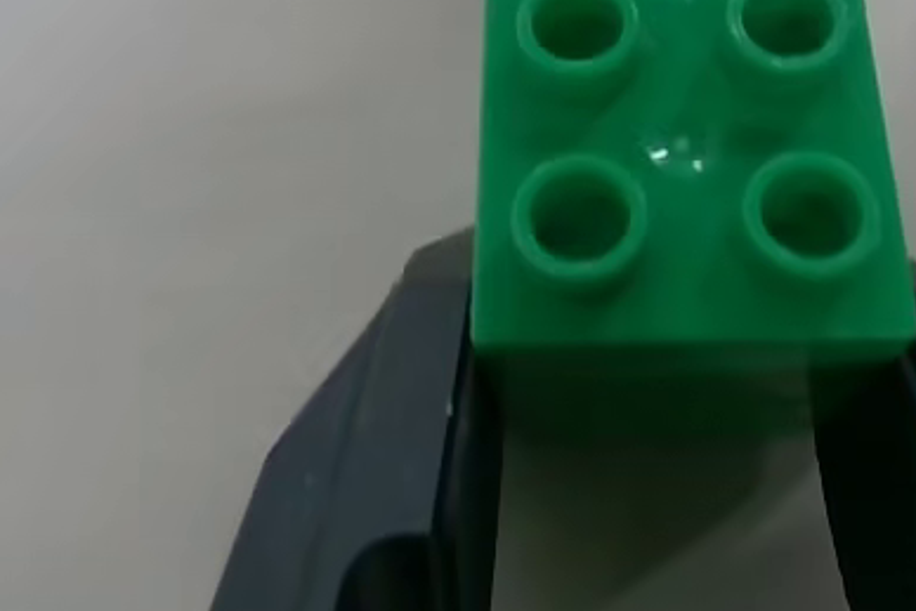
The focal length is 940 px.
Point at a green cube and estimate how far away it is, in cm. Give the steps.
Location: (690, 267)
Edge pixels: (478, 206), (895, 206)
Size in pixels = 895 − 478 = 417 px
Actual size ≈ 3.2 cm
Depth = focal length × actual size / size in pixels = 940 × 3.2 / 417 = 7.2 cm
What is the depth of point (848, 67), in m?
0.08
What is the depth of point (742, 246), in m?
0.07
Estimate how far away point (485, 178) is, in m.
0.07
